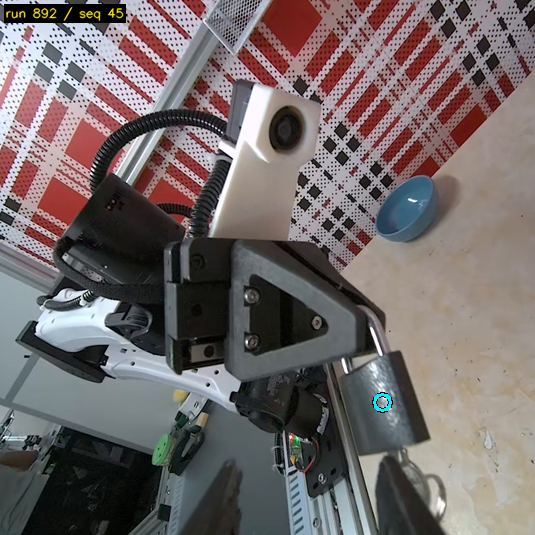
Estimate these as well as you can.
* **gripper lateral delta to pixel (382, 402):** 27 mm right
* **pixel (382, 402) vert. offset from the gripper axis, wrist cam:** 4 mm up
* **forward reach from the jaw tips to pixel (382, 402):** 24 mm
